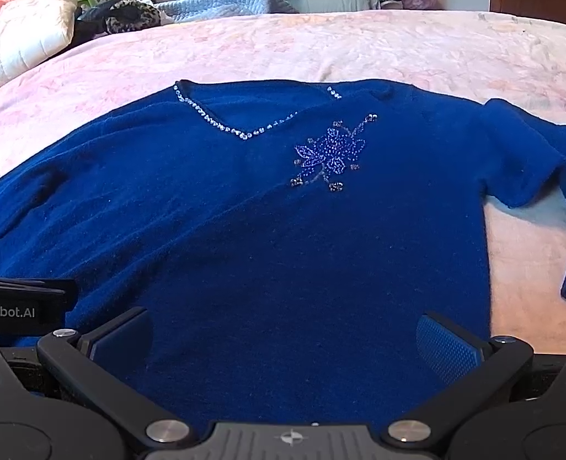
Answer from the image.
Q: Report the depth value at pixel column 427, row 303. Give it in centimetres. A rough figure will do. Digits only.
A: 22
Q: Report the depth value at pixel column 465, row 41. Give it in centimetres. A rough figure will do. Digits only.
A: 55
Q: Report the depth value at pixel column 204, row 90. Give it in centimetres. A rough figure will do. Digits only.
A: 47
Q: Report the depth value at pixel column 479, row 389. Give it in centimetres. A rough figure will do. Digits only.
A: 7
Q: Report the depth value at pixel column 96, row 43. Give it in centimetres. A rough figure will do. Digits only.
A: 80
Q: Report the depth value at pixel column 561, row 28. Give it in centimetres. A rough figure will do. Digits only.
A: 57
